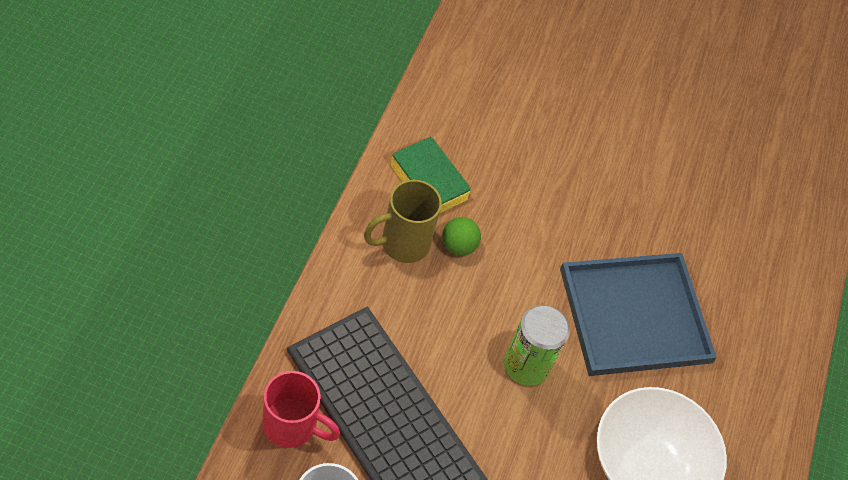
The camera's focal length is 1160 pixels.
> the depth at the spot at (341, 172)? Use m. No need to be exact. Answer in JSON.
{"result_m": 2.9}
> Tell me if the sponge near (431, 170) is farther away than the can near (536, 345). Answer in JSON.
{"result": true}
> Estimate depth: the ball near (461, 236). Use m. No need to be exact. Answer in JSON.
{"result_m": 1.7}
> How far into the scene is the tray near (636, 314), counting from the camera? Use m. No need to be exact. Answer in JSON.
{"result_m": 1.7}
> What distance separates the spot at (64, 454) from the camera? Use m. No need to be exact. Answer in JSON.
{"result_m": 2.4}
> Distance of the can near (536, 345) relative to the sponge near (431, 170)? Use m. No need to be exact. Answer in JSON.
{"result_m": 0.4}
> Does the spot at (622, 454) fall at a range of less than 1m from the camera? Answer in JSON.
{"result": false}
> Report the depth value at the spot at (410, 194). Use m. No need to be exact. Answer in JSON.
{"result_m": 1.7}
